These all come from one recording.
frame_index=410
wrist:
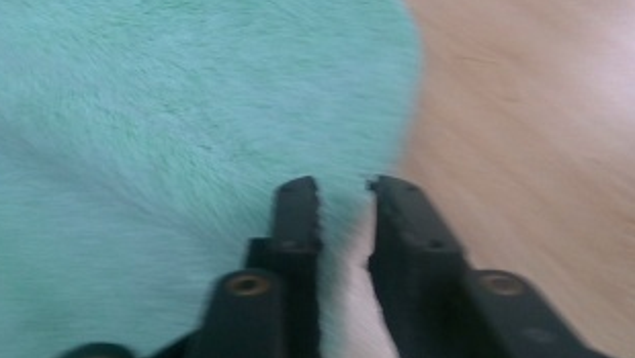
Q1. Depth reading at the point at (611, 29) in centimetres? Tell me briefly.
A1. 21.6 centimetres from the camera.

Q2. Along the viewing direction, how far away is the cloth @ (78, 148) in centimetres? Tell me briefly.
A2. Its depth is about 16.0 centimetres.

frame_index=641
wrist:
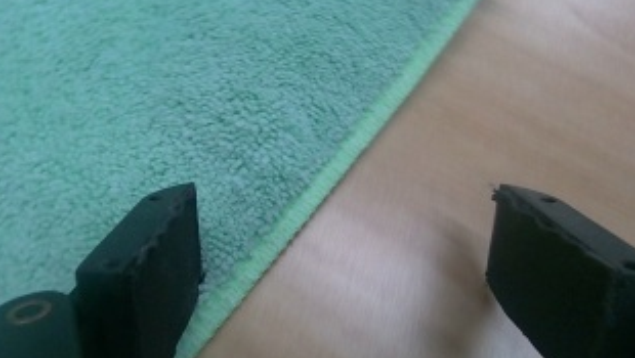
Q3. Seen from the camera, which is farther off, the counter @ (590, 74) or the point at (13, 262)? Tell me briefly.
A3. The counter @ (590, 74) is more distant.

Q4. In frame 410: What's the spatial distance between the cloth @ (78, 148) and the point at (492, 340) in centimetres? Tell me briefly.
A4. The distance is about 15.3 centimetres.

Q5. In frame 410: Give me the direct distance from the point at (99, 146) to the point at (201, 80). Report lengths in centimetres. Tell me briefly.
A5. Close to 4.6 centimetres.

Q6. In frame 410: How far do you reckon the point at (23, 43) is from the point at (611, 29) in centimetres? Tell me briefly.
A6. Close to 26.3 centimetres.

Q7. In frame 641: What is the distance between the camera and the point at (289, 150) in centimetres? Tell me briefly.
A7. It's 10.3 centimetres away.

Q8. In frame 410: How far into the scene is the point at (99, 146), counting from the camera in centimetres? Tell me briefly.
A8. Roughly 16.1 centimetres from the viewpoint.

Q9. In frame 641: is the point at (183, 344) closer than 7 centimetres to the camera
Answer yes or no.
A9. no

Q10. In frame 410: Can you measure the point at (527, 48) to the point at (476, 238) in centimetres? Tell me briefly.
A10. About 9.8 centimetres, straight-line.

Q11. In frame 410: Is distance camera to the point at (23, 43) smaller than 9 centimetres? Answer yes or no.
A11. no

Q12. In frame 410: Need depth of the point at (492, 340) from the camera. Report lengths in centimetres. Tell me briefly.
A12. The camera is 6.2 centimetres from the point at (492, 340).

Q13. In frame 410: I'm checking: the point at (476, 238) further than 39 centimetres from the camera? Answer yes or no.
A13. no

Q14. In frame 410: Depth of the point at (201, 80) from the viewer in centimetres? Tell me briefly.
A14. I'd say 17.7 centimetres.

